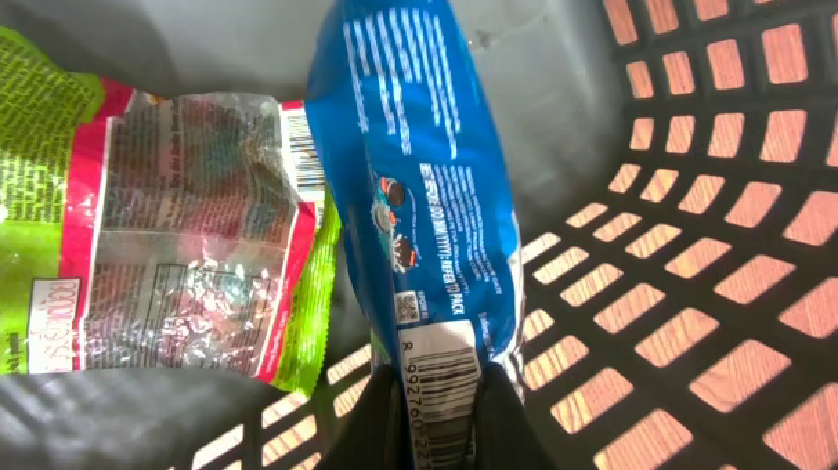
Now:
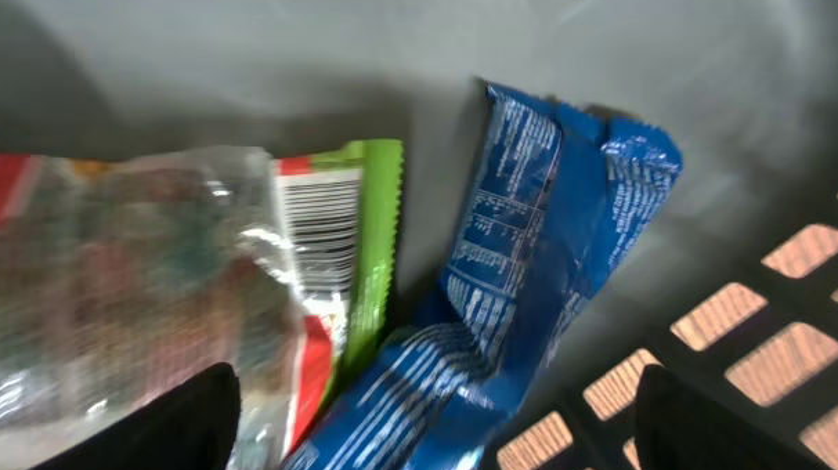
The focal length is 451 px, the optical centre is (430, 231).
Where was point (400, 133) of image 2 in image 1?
hidden
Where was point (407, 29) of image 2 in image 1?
hidden
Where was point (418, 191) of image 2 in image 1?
hidden
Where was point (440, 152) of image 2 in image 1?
hidden
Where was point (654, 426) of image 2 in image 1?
on the gripper
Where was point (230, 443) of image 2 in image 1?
on the gripper
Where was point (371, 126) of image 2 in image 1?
hidden
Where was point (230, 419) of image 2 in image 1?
on the gripper
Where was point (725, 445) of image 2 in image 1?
on the gripper
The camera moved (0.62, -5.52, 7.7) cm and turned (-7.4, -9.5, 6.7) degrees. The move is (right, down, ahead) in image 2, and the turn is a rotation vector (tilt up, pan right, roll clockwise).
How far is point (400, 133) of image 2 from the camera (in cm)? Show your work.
Match in image 1: hidden, so can't triangulate
Depth by eye ≈ 13.4 cm
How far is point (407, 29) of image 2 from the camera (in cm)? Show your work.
Match in image 1: hidden, so can't triangulate
Depth by eye ≈ 12.5 cm
